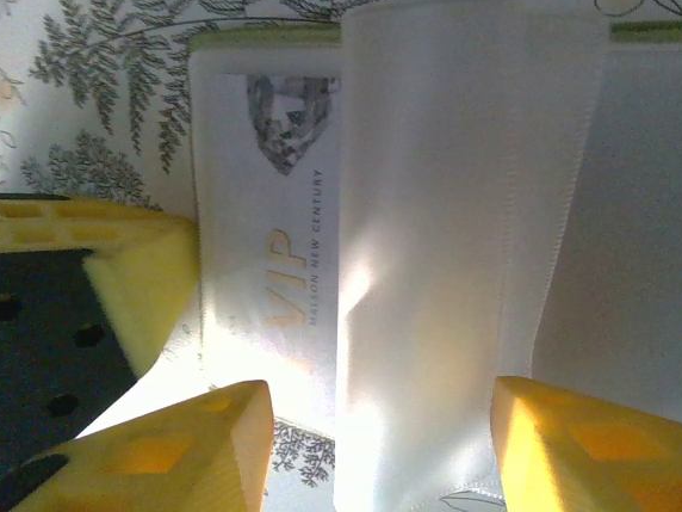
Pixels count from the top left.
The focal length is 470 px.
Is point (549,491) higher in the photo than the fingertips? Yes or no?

no

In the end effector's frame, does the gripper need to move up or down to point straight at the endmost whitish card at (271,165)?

up

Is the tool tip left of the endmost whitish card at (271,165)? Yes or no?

no

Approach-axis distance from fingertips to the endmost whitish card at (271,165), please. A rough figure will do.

0.04 m

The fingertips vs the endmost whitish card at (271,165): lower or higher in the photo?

lower

